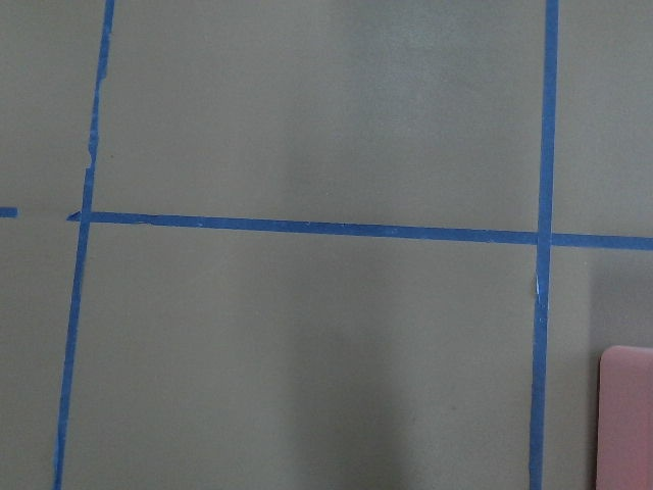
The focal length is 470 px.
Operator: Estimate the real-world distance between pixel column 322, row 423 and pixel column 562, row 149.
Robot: Roughly 11.6 in
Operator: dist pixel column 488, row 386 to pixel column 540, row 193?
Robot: Roughly 6.3 in
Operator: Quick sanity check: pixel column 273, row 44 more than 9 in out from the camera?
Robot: Yes
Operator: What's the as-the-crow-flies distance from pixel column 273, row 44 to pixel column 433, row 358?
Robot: Roughly 12.0 in
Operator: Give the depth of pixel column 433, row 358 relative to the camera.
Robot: Roughly 15.0 in
